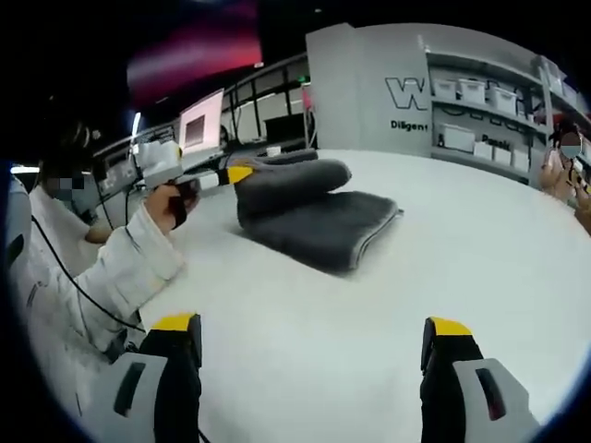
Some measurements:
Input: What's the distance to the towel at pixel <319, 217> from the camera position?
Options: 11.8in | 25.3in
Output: 11.8in
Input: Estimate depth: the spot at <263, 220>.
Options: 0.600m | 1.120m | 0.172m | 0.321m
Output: 0.321m
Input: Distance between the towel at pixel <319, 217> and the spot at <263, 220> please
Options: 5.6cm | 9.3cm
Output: 9.3cm
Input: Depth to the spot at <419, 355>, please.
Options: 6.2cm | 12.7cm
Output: 12.7cm
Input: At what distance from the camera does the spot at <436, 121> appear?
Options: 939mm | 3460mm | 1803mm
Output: 1803mm
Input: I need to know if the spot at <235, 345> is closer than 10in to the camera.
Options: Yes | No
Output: Yes
